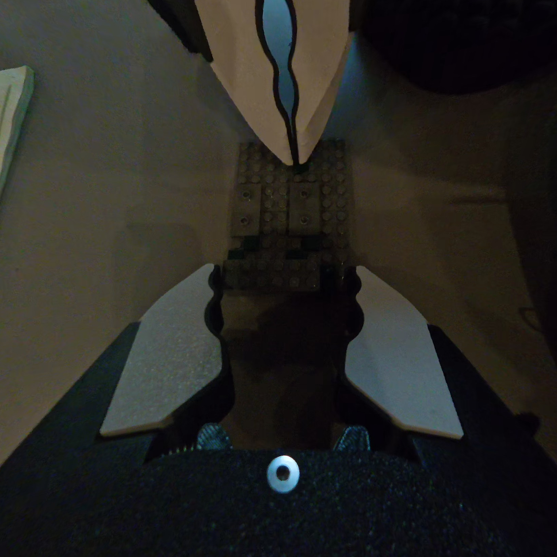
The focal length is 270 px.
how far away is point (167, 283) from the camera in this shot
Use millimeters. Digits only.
159
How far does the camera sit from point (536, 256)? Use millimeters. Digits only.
135
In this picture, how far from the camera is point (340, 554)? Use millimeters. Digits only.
39
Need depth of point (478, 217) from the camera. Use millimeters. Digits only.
144
